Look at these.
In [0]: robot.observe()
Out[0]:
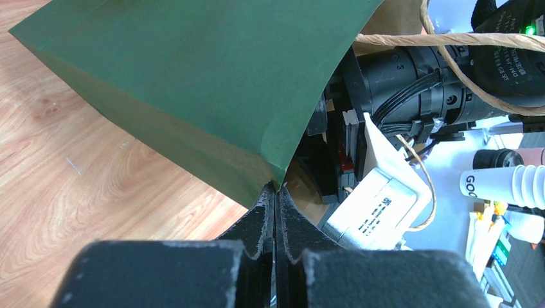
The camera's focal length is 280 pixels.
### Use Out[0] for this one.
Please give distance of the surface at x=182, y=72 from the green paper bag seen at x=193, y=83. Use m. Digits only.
0.011

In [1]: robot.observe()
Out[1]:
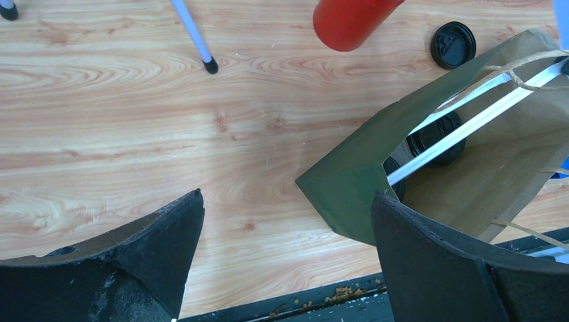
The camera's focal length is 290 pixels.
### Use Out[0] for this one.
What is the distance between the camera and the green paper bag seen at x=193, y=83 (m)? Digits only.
0.144

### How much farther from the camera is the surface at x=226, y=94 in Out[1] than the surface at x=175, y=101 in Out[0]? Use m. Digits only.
0.323

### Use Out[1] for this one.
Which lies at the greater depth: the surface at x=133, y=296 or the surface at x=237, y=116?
surface at x=237, y=116

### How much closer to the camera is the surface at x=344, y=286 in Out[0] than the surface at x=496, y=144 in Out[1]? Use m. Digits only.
0.328

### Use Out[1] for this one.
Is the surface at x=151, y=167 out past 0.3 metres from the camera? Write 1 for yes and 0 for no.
1

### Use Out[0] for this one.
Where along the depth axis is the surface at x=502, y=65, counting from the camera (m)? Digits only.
0.119

